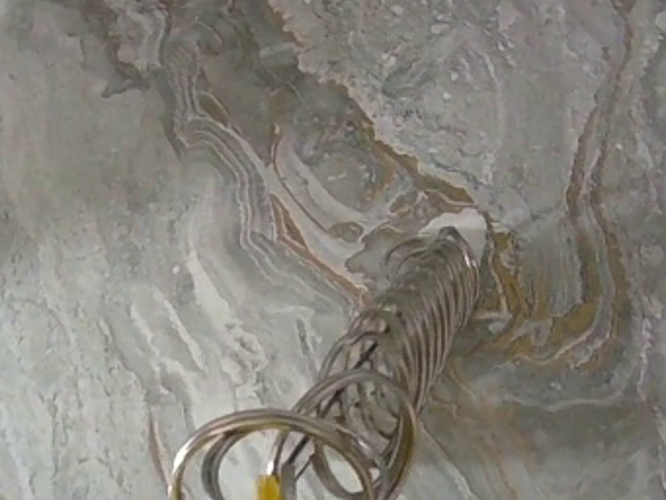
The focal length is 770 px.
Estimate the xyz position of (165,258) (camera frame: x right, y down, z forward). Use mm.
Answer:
(-55, 3, 248)

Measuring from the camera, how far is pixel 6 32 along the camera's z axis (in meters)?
0.289

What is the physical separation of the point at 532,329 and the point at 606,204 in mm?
43

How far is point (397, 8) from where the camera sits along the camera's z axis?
0.263 m

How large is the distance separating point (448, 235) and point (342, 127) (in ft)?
0.166

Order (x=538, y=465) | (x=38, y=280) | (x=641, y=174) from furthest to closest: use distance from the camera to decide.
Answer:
(x=38, y=280)
(x=641, y=174)
(x=538, y=465)

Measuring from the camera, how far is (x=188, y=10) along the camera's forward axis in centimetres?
27.7

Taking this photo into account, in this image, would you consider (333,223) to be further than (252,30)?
No

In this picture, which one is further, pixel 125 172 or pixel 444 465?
pixel 125 172

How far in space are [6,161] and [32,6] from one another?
63 mm

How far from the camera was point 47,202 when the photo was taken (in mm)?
262

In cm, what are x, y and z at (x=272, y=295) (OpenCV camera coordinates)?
(-1.9, 1.4, 23.8)

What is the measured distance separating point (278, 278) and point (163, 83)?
8.5 cm

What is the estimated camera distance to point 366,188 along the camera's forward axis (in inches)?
9.61

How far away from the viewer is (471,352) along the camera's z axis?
0.730ft

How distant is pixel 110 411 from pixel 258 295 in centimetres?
6.0

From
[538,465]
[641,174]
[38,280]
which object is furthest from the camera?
[38,280]

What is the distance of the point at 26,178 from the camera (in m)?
0.267

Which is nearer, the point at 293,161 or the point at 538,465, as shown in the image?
the point at 538,465

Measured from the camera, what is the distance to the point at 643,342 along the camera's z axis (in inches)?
8.50

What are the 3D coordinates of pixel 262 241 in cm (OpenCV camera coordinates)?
(-2.3, -0.3, 24.4)

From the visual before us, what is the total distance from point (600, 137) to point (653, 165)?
0.055 feet

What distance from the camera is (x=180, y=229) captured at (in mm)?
250
